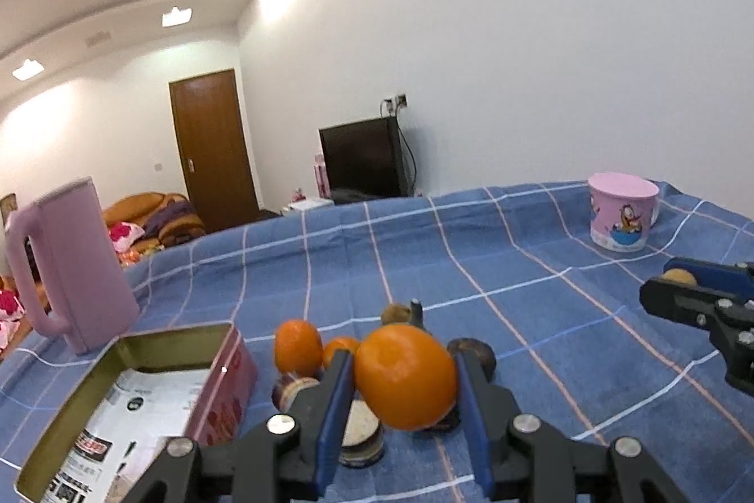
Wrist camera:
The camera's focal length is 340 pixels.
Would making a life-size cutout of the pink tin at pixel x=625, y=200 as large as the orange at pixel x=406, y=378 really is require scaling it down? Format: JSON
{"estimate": "yes"}
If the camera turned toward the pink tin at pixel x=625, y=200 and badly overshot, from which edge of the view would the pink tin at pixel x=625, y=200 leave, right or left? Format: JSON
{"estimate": "left"}
